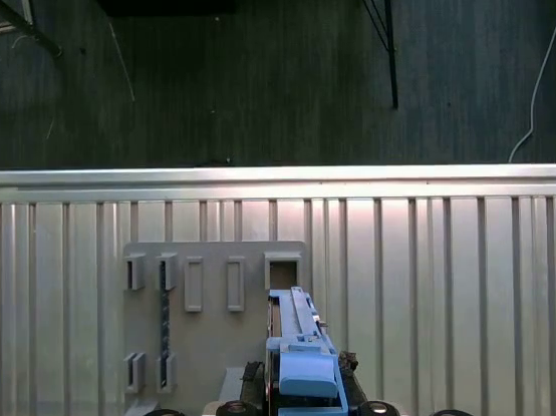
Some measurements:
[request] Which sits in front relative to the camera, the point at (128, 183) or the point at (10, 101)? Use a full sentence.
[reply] Looking at the point at (128, 183) and the point at (10, 101), the camera sits closer to the point at (128, 183).
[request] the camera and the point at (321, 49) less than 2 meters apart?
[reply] yes
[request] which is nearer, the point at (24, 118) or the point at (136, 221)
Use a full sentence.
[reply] Measured from the camera, the closer of the point at (24, 118) and the point at (136, 221) is the point at (136, 221).
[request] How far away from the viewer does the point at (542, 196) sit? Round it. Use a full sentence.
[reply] Along the camera's viewing axis, the point at (542, 196) is 0.5 meters out.
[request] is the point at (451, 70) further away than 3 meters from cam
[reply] no
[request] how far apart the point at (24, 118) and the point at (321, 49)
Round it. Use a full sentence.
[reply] The distance from the point at (24, 118) to the point at (321, 49) is 1.0 meters.
